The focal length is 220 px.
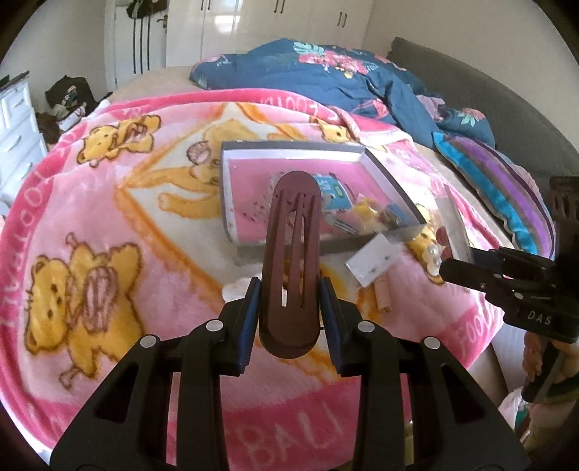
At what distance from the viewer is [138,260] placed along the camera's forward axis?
0.731ft

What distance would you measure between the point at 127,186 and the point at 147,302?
0.208 m

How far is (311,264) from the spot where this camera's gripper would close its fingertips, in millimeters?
23

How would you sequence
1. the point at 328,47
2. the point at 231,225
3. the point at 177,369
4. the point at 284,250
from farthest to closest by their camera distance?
the point at 328,47 → the point at 231,225 → the point at 284,250 → the point at 177,369

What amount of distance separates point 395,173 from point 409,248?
20.9 centimetres

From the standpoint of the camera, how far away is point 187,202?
0.296m

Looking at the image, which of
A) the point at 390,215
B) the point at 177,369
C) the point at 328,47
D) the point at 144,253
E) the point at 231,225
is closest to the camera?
the point at 177,369

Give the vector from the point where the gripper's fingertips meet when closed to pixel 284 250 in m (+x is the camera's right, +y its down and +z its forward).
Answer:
(-0.003, -0.023, 0.004)

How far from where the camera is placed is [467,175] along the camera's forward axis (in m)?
0.572

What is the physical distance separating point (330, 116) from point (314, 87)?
100 mm

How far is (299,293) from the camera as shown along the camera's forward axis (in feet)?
0.368

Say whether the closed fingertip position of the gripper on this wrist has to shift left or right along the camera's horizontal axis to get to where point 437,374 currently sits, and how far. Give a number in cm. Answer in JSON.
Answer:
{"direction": "right", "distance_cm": 4.7}

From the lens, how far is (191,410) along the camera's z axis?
40 millimetres

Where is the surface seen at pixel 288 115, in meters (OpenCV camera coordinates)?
(-0.003, -0.295, 0.518)

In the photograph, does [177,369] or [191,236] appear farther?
[191,236]

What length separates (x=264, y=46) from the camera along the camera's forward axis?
1.926 feet

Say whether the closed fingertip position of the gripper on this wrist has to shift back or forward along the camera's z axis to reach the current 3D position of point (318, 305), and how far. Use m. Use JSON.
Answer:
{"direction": "back", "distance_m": 0.022}

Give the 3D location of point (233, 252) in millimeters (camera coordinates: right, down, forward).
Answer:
(-59, 22, 232)

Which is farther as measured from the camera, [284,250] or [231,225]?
[231,225]

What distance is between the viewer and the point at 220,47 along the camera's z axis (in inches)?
68.36

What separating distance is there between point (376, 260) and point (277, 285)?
0.603 feet

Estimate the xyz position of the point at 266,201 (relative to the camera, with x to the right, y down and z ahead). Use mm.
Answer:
(-34, -43, 325)

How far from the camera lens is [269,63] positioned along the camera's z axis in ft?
1.781

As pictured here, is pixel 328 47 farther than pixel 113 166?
Yes

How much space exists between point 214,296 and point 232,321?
0.150 m

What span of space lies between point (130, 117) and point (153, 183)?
340 mm

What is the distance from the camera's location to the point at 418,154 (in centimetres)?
59.9
